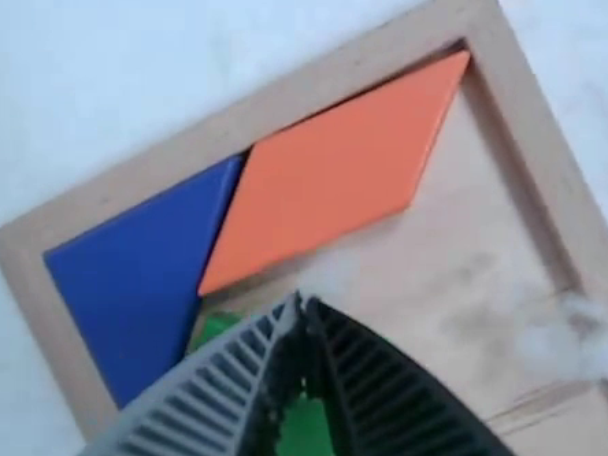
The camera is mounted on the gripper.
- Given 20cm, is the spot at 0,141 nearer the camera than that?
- yep
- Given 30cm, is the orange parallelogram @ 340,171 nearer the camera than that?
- yep
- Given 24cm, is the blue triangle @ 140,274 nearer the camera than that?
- yep
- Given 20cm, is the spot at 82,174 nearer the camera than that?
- yep
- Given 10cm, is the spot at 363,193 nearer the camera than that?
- nope
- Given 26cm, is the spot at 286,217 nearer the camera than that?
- yep
